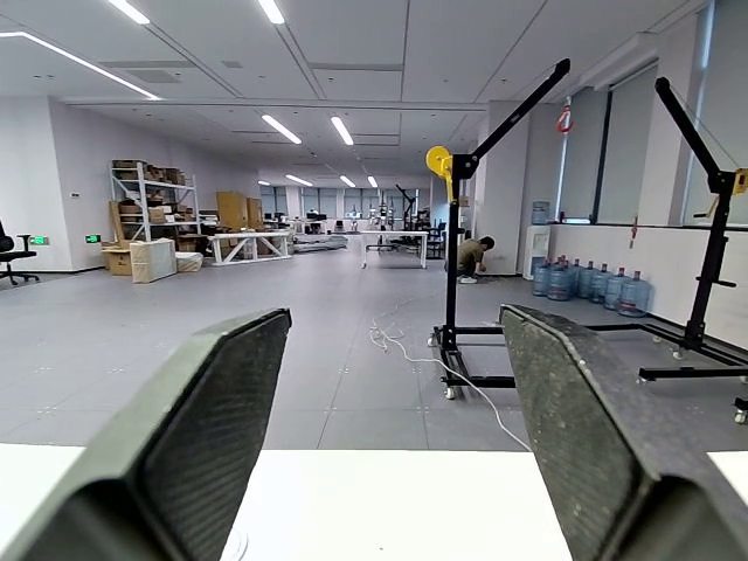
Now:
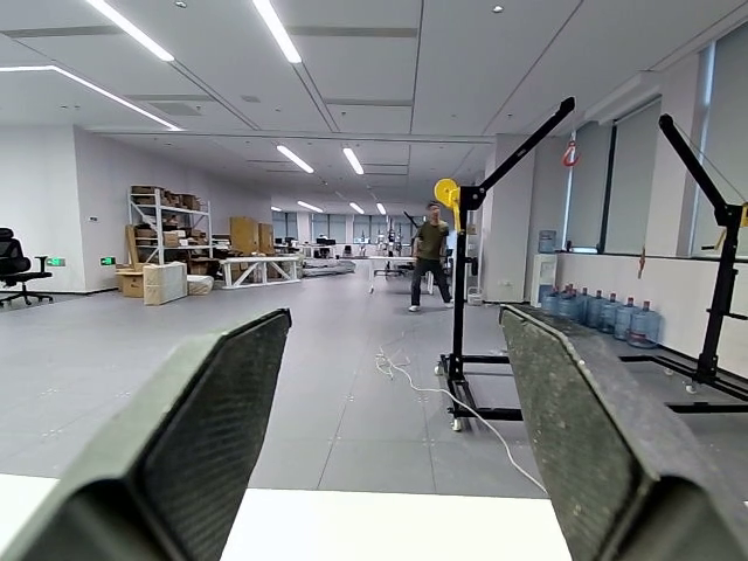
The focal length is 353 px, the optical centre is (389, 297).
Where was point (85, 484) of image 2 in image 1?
on the gripper
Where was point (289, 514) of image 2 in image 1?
[283, 471]
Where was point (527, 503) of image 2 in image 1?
[517, 455]
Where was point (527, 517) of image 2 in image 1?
[517, 468]
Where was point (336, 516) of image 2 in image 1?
[330, 471]
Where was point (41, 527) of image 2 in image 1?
on the gripper
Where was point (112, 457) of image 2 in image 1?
on the gripper
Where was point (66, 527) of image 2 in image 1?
on the gripper
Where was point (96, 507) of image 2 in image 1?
on the gripper
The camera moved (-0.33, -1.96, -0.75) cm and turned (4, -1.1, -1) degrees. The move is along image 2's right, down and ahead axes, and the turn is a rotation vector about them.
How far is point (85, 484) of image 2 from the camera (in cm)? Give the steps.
Same point in image 1: it moves with the camera, so can't triangulate
Estimated depth ≈ 4.6 cm
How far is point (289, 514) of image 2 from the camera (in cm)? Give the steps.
Same point in image 1: (283, 471)
Lens distortion: small
Corrected for the turn = (283, 471) rotated by (-4, 1.1, 1) degrees = (283, 500)
Disparity in y = 500 - 514 = -14 px
Pixels from centre = 500 - 297 = 203 px
Depth = (focal length · move down - pixels from centre · move ahead) / disparity = (353 · (-1.96) - 203 · (-0.75)) / (-14) = (-691.88 - (-152.25)) / (-14) = -539.63 / (-14) = 38.5 cm
